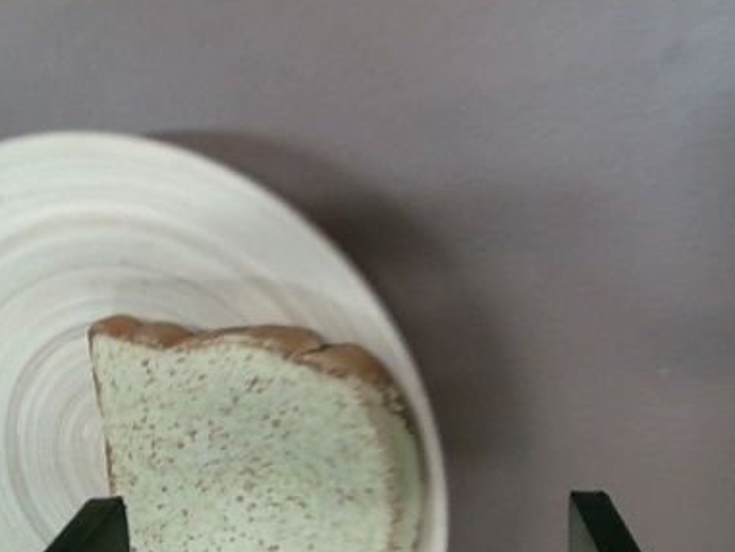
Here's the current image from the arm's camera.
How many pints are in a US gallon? Eight pints
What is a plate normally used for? A plate is normally used for holding or serving food.
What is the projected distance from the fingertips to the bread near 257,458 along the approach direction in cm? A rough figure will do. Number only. 13
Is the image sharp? No, the image is a bit soft and grainy.
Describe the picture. A speckled slice of bread, possibly a toy, sits on a round, pale plate with a swirled pattern on a plain greyish surface, with two dark gripper tips at the bottom edge.
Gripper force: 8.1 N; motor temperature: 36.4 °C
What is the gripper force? The gripper force is 8.1 N.
